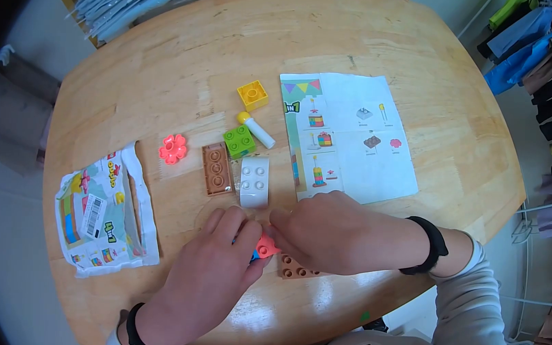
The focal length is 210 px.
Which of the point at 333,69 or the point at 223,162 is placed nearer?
the point at 223,162

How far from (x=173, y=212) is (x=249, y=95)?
182 millimetres

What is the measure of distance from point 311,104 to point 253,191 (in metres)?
0.15

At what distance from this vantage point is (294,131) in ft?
0.89

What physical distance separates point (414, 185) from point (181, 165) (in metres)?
0.33

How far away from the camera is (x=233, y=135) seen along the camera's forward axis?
0.25m

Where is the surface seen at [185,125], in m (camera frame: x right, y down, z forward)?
(-0.129, -0.067, 0.274)

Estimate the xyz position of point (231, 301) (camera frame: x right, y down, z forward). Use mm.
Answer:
(-40, 109, 152)

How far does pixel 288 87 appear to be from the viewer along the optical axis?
0.29 m

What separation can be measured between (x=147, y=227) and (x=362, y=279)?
289 mm

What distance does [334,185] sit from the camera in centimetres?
25.6

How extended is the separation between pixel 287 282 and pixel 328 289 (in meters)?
0.05

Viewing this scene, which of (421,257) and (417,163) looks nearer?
(421,257)

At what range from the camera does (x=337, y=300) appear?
218mm

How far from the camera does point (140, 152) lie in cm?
26.6

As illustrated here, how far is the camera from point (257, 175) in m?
0.24

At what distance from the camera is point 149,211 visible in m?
0.24

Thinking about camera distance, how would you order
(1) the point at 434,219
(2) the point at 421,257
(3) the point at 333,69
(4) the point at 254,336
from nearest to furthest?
(2) the point at 421,257 → (4) the point at 254,336 → (1) the point at 434,219 → (3) the point at 333,69

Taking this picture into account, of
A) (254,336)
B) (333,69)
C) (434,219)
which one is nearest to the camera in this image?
(254,336)

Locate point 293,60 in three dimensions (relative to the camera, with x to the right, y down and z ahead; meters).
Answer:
(0.025, -0.182, 0.303)

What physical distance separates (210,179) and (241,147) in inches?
2.13

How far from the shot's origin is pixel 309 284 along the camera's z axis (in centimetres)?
22.6

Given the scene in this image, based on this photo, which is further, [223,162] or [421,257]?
[223,162]
